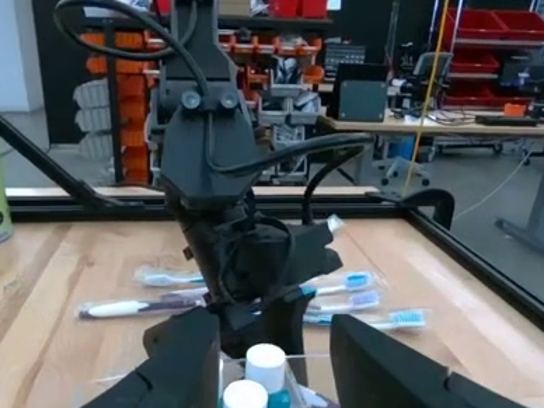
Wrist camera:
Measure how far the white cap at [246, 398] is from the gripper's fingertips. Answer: 5.2 inches
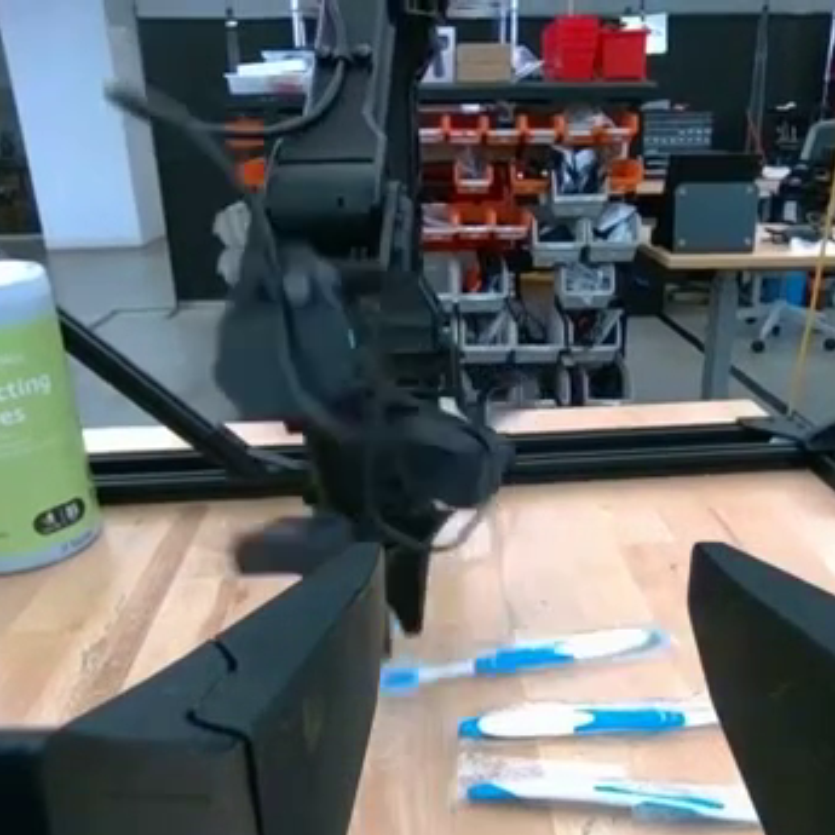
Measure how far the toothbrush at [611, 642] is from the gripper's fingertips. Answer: 15.6 inches
